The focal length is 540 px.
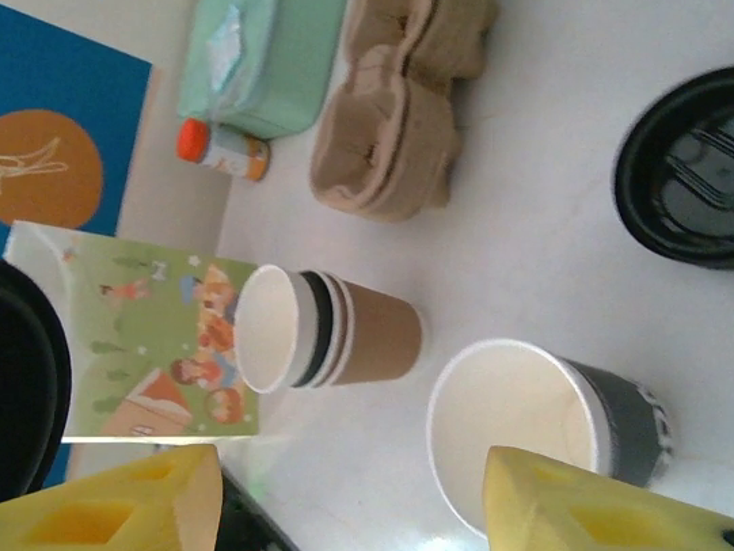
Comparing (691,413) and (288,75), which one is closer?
(691,413)

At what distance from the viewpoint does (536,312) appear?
0.36 metres

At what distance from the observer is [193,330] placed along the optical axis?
592mm

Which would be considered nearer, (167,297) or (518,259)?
(518,259)

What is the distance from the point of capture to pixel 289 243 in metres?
0.62

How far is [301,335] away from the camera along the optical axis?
0.33 metres

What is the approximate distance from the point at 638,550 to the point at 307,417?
1.627 ft

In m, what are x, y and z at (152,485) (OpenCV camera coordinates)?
(-0.030, 0.030, 0.074)

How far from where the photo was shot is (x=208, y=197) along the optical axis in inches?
32.43

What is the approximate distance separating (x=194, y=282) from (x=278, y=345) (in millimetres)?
264

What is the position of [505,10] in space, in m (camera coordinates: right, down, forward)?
(0.109, -0.209, 0.424)

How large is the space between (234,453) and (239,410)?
0.08 metres

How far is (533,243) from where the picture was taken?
36.8cm

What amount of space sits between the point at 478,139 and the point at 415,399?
0.21 metres

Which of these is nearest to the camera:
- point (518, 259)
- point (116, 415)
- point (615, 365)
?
point (615, 365)

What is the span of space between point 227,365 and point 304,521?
0.19 metres

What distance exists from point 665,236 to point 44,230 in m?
0.54

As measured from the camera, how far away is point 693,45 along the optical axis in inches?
12.16

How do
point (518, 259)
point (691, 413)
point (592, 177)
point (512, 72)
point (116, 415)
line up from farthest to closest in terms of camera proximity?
point (116, 415)
point (512, 72)
point (518, 259)
point (592, 177)
point (691, 413)

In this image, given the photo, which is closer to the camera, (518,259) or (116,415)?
(518,259)

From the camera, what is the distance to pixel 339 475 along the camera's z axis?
0.48 m

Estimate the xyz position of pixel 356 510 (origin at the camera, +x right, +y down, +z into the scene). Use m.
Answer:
(-0.010, 0.204, 0.458)

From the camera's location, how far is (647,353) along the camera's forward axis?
0.982 ft
